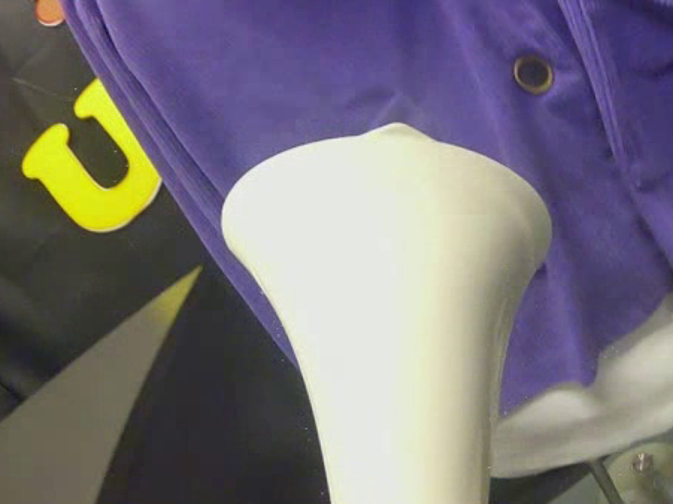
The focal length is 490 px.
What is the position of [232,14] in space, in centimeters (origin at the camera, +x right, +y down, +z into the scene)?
(-5.7, -14.1, 22.1)

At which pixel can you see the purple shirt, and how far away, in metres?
(406, 17), 0.209 metres

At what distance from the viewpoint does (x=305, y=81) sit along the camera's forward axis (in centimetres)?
22.8

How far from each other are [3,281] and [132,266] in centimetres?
36.6

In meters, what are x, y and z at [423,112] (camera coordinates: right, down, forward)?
(0.038, -0.076, 0.220)

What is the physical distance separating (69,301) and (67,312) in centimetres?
3.1

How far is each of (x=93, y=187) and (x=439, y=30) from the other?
829 mm

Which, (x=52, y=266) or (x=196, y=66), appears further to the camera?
(x=52, y=266)

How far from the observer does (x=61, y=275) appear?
932 millimetres

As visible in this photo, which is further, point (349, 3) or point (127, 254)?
point (127, 254)

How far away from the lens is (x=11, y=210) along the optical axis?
88.4cm

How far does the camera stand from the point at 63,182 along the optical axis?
85.9cm

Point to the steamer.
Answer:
(391, 360)

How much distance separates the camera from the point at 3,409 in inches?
37.39

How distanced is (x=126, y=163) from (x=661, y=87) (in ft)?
2.781

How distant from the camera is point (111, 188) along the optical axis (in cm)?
85.4

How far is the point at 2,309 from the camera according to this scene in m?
0.954

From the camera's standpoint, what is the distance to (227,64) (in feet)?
0.761

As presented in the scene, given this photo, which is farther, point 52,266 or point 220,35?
point 52,266
